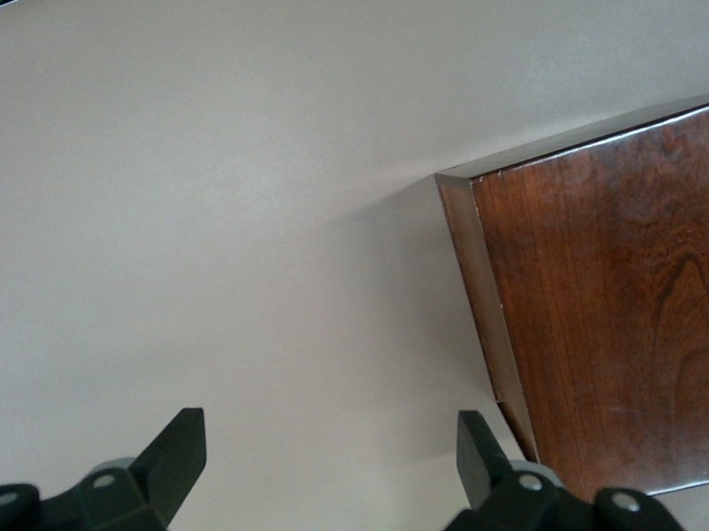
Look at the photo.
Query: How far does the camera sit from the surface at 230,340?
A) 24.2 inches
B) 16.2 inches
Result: A)
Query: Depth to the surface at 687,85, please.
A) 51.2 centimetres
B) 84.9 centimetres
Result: A)
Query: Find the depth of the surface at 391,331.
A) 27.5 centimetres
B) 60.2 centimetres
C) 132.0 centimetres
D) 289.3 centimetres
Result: B)
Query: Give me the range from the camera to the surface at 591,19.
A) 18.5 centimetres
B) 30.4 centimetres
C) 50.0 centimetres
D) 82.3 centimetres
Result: C)
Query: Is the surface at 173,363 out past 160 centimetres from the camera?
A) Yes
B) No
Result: B)
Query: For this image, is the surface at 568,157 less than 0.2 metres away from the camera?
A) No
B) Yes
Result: A)
